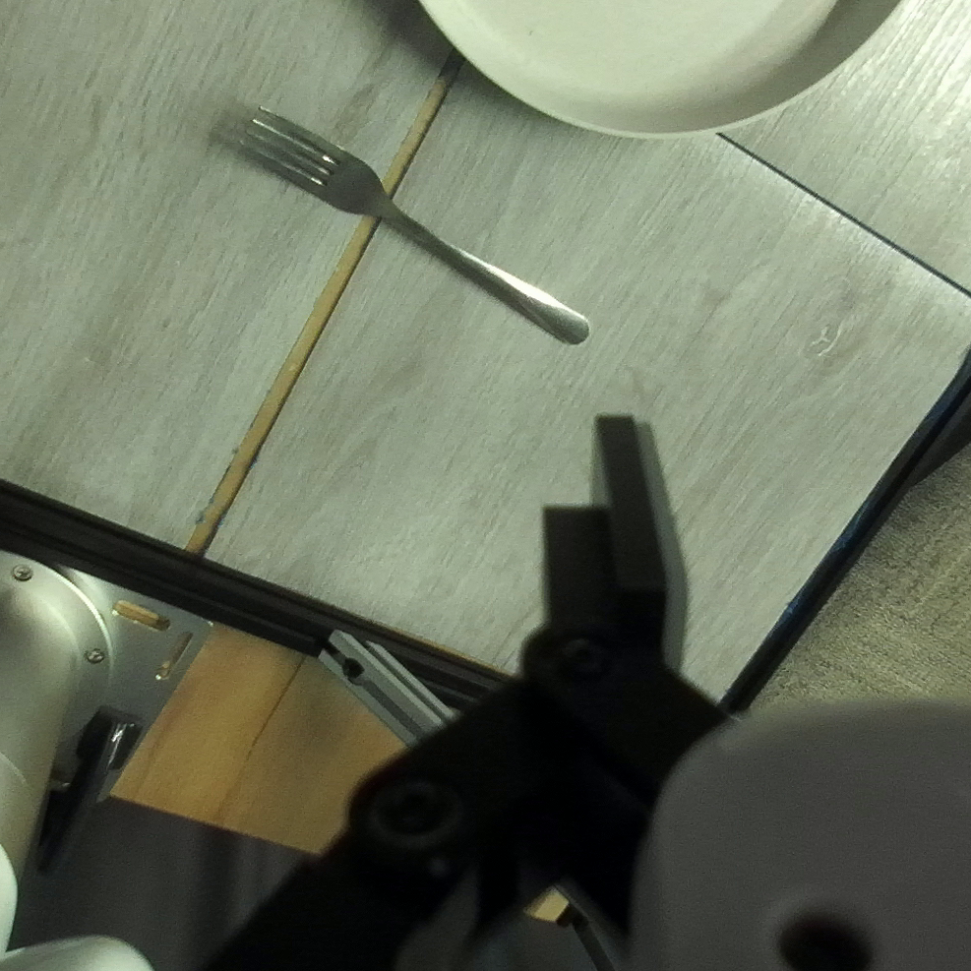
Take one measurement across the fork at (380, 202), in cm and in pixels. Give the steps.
Physical size ≈ 17.8 cm
Opposite edges: (247, 125), (590, 325)
Size in the image = √((590 - 247)² + (325 - 125)²) = 397 px
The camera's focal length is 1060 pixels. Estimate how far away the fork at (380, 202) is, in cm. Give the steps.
Depth = focal length × physical size / size in the image = 1060 × 17.8 / 397 = 47.5 cm
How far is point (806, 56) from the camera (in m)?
0.47
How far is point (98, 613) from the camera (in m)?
0.51
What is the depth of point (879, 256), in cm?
52.6
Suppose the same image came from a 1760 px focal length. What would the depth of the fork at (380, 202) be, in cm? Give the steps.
Depth = focal length × physical size / size in the image = 1760 × 17.8 / 397 = 78.9 cm
